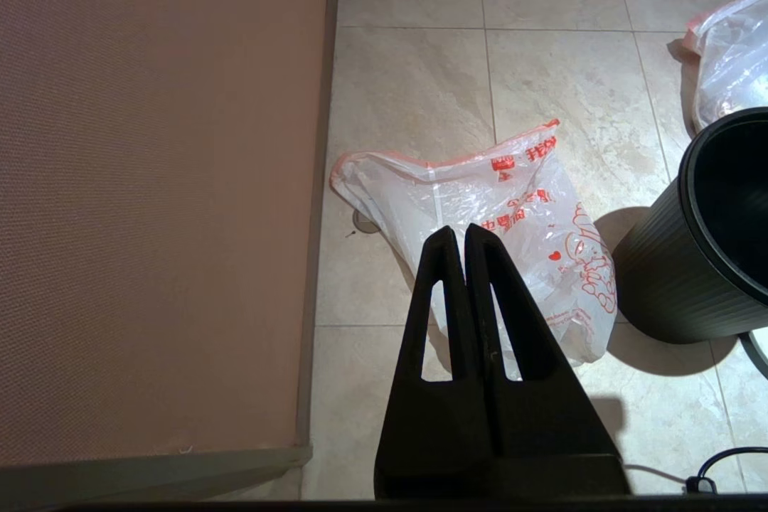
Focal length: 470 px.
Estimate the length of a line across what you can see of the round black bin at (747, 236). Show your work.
Real size ≈ 25.0 cm
Opposite edges: (733, 114), (758, 328)
Apparent size = √((758 − 733)² + (328 − 114)²) = 215 px
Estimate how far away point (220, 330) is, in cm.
37.5
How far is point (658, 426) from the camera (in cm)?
66.3
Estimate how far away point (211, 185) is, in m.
0.366
